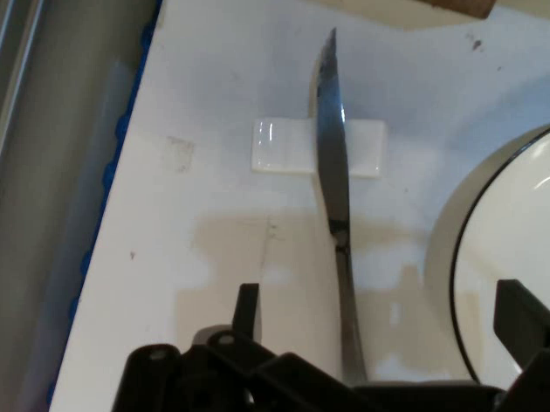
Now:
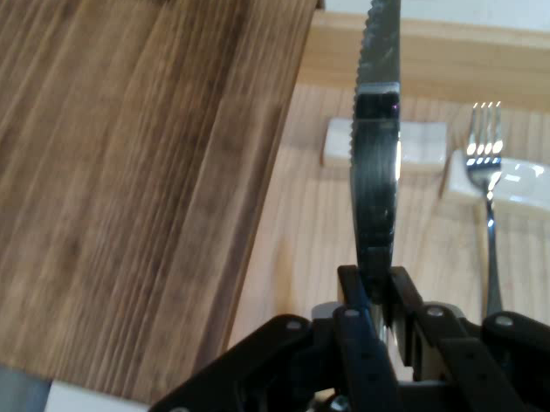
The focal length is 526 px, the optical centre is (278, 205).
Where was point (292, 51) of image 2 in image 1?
out of view
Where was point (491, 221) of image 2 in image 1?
out of view
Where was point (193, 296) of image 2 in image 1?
out of view
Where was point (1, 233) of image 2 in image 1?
out of view
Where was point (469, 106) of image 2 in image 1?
out of view
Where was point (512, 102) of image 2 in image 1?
out of view
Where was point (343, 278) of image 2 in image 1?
on the gripper
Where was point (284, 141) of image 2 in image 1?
out of view
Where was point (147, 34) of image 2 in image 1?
out of view
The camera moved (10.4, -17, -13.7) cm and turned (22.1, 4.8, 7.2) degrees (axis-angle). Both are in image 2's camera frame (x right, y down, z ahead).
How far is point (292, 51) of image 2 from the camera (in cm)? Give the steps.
Same point in image 1: out of view, so can't triangulate
Depth ≈ 40.9 cm
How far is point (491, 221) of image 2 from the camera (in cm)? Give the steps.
Same point in image 1: out of view, so can't triangulate
Depth ≈ 44.3 cm
